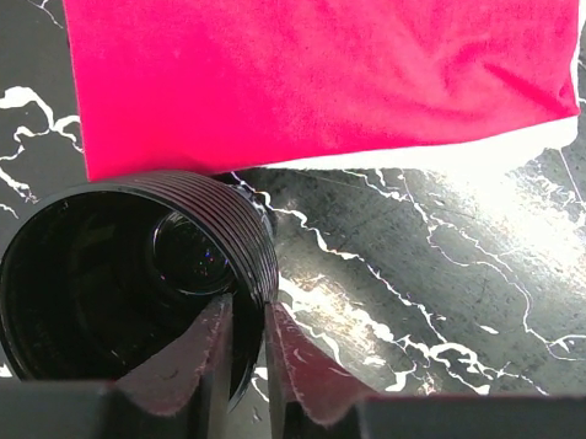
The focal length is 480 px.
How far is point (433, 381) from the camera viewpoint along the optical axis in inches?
11.59

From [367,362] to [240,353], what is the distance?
0.160 metres

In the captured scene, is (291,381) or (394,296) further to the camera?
(394,296)

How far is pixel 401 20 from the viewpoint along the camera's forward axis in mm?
209

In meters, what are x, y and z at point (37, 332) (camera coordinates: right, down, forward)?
(-0.096, 0.043, 0.171)

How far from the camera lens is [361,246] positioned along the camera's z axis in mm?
284

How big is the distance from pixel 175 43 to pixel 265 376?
202mm

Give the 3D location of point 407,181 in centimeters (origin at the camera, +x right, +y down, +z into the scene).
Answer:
(6.3, -2.1, 27.6)

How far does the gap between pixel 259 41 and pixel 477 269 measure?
17.5 centimetres

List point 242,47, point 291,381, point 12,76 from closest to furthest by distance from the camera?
1. point 291,381
2. point 242,47
3. point 12,76

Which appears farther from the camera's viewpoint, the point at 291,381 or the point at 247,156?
the point at 247,156

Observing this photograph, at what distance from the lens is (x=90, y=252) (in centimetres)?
19.8

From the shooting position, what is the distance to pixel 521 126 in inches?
8.96

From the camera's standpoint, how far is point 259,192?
28.2 cm

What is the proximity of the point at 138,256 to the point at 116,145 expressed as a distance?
53 mm

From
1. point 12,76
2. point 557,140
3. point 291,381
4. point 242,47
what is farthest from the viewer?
point 12,76

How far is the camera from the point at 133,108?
8.62 inches

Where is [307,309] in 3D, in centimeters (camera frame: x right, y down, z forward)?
(0.9, 5.5, 29.2)

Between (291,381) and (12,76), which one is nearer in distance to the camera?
(291,381)

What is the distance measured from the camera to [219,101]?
0.216 m

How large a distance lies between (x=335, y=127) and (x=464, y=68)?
6.0cm

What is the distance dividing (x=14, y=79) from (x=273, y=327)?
10.16 inches

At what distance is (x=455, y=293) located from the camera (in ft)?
0.933
